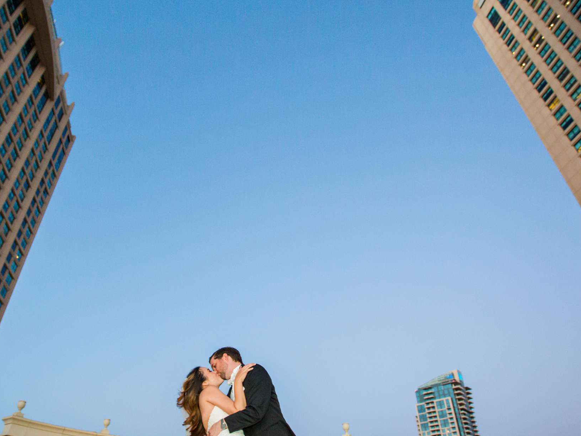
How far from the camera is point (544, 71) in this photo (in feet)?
183

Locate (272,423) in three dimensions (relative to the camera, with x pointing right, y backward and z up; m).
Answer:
(-0.19, -3.62, -1.85)

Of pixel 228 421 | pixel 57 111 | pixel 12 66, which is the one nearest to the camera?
pixel 228 421

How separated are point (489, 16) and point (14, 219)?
7926 cm

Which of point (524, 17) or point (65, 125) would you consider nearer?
point (524, 17)

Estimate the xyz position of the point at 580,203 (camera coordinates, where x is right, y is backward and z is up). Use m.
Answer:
(31.88, -50.24, 1.50)

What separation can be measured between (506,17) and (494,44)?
12.3 feet

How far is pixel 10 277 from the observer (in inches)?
2278

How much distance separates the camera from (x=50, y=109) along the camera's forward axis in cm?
6268

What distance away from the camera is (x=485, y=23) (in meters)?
68.9

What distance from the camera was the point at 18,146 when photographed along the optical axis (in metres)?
54.7

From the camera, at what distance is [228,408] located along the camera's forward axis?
3.66 meters

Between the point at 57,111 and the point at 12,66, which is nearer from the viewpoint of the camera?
the point at 12,66

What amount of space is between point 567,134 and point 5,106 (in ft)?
230

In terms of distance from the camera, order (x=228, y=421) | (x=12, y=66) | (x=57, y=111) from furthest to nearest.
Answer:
(x=57, y=111), (x=12, y=66), (x=228, y=421)

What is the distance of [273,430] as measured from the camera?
3565mm

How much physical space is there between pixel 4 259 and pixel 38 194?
540 inches

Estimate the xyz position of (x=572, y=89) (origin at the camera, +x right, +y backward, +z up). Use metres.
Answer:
(31.99, -52.02, 14.76)

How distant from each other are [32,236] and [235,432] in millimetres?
73516

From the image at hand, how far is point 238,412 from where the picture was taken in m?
3.38

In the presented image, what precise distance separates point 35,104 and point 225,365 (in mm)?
68948

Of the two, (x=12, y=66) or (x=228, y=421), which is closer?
(x=228, y=421)

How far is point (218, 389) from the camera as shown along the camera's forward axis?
3914 mm
